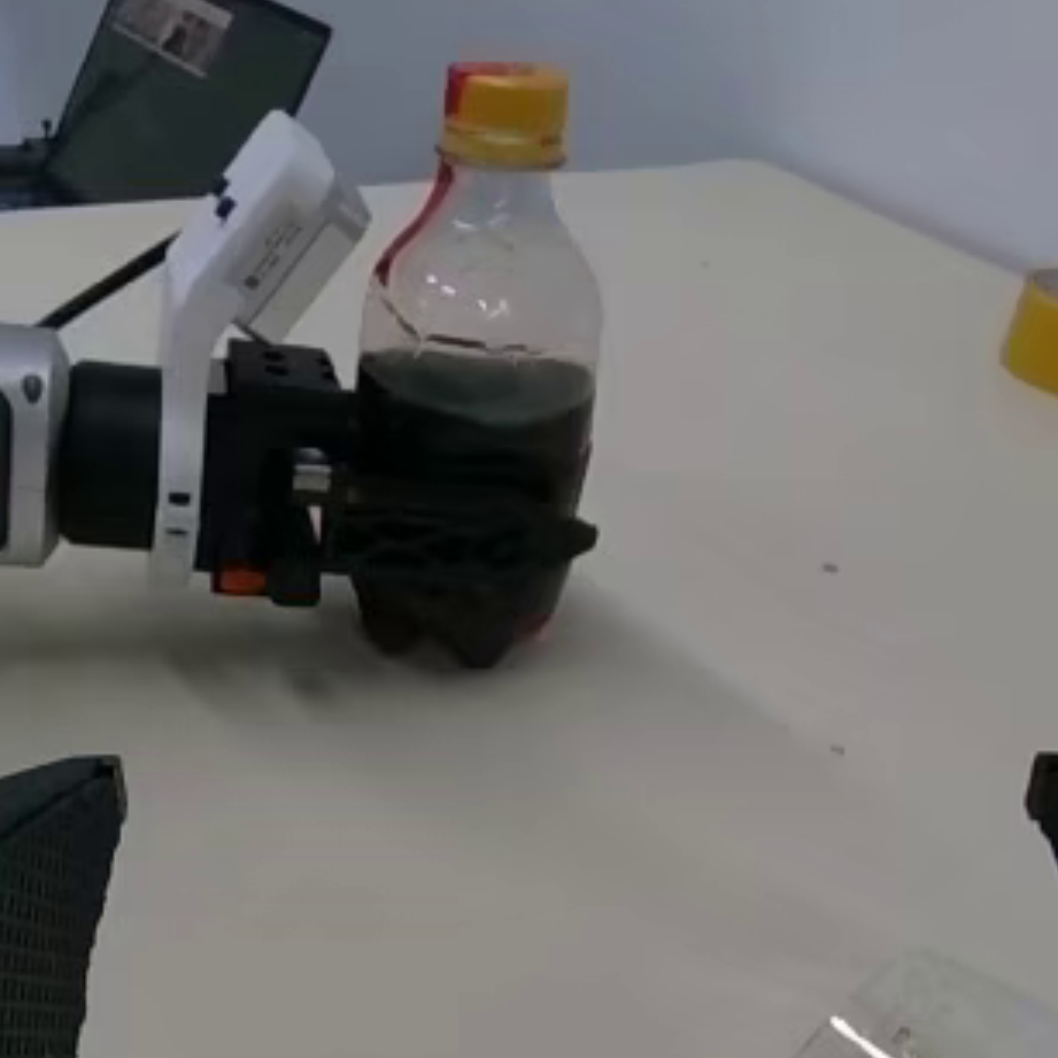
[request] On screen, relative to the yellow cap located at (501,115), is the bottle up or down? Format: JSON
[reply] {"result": "down"}
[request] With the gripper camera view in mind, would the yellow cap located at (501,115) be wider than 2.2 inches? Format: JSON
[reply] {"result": false}
